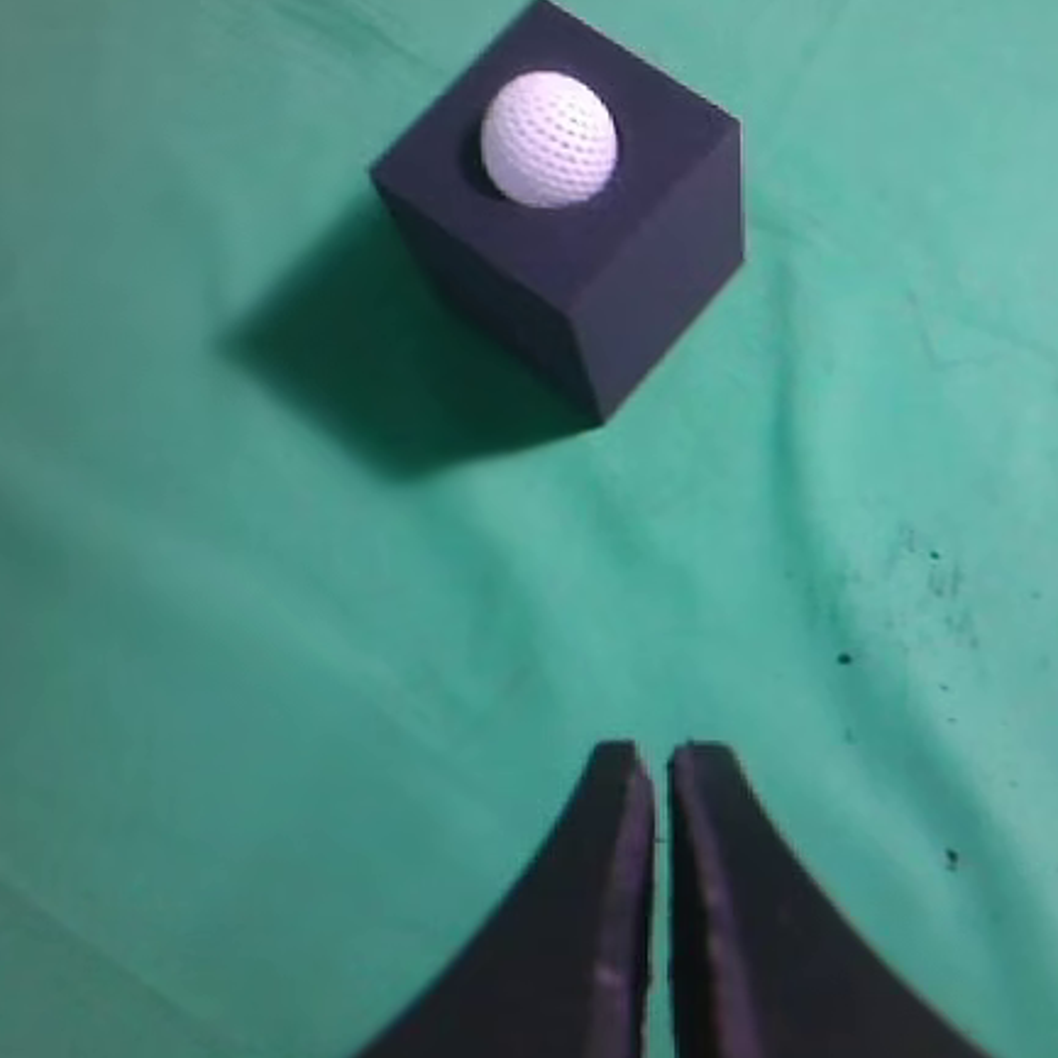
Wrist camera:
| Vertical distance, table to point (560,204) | 8.5 cm |
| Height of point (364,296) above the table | 0.0 cm |
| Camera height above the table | 38.4 cm |
